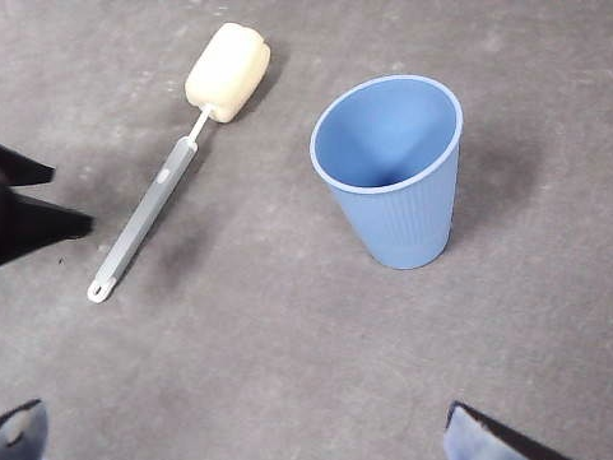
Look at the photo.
The gripper is over the sponge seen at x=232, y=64 and must go to the cup. Which way across the image should it move, right or left? Format: JSON
=> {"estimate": "right"}
Suppose the frame gets spun around a half turn. Would the cup then be to the left or right of the sponge? Format: JSON
=> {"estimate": "left"}
Which is nearer to bumping into the top border of the picture: the cup or the sponge? Format: JSON
=> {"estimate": "the sponge"}
